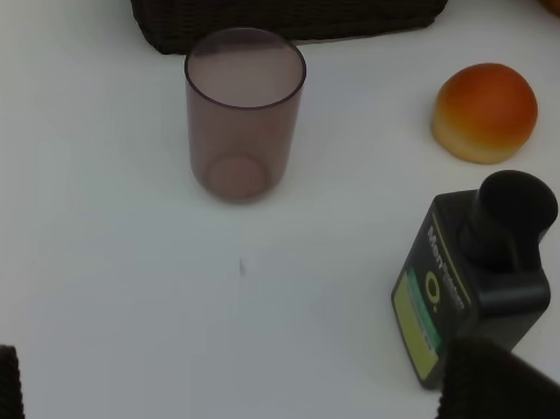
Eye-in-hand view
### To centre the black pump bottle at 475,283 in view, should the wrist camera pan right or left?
right

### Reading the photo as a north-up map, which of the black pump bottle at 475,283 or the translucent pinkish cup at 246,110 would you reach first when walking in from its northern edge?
the translucent pinkish cup

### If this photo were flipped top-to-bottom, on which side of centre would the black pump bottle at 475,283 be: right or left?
right

